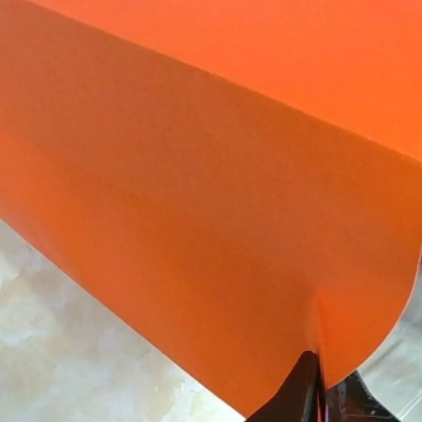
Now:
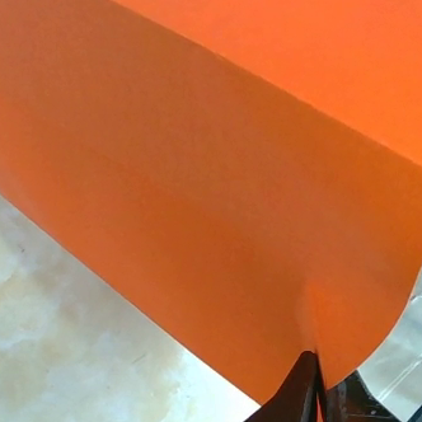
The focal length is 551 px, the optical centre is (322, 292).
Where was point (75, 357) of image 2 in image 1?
[81, 353]
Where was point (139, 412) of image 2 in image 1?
[144, 406]
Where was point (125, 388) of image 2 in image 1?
[130, 383]
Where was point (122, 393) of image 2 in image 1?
[127, 388]
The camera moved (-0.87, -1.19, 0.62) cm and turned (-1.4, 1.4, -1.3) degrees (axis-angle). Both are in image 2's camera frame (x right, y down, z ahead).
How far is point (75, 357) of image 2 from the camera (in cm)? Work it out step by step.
Same point in image 1: (81, 353)
Lens distortion: small
Without the rotation = (81, 353) rotated by (1.4, -1.4, 1.3) degrees = (64, 334)
Parallax in y = 334 - 357 = -23 px
Pixels from centre = 334 - 292 = 42 px
Depth = (focal length * move down - pixels from centre * move ahead) / parallax = (551 * (-1.19) - 42 * 0.62) / (-23) = (-655.69 - 26.04) / (-23) = -681.73 / (-23) = 29.6 cm
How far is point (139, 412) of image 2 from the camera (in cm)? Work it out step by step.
Same point in image 1: (144, 406)
Lens distortion: small
Without the rotation = (144, 406) rotated by (1.4, -1.4, 1.3) degrees = (127, 389)
Parallax in y = 389 - 412 = -23 px
Pixels from centre = 389 - 292 = 97 px
Depth = (focal length * move down - pixels from centre * move ahead) / parallax = (551 * (-1.19) - 97 * 0.62) / (-23) = (-655.69 - 60.14) / (-23) = -715.83 / (-23) = 31.1 cm
